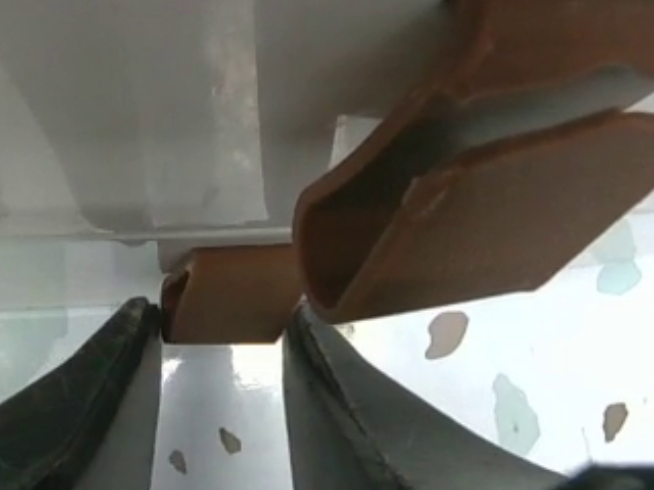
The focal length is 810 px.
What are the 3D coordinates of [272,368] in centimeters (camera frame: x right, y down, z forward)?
(-1.2, 2.7, 17.9)

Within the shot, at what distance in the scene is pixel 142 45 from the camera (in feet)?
0.22

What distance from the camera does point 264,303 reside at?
5.87 inches

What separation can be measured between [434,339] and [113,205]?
10.7 cm

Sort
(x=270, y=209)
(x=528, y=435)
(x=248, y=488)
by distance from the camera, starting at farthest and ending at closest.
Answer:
(x=528, y=435)
(x=248, y=488)
(x=270, y=209)

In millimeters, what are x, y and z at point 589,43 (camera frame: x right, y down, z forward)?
(22, -17, 70)

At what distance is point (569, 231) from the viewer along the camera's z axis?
93 millimetres

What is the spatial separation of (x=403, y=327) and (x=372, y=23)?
0.13 metres

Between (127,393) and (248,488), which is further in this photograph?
(248,488)

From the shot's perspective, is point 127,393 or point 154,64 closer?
point 154,64

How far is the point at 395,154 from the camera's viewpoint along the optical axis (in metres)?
0.08

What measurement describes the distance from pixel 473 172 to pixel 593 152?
12 mm

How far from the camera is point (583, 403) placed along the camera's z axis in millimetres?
204

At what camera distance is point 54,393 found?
0.313ft

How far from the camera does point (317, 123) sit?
0.09 metres

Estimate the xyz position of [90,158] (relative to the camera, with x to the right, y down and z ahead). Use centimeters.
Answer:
(-2.7, -1.0, 8.9)

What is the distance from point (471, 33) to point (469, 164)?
15 mm

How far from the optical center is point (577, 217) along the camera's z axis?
91mm

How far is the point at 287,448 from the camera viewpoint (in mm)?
176

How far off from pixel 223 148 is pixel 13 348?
0.09 metres

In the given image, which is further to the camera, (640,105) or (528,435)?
(528,435)

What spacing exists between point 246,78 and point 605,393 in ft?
0.52

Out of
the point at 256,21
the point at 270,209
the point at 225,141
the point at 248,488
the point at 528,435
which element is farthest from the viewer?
the point at 528,435
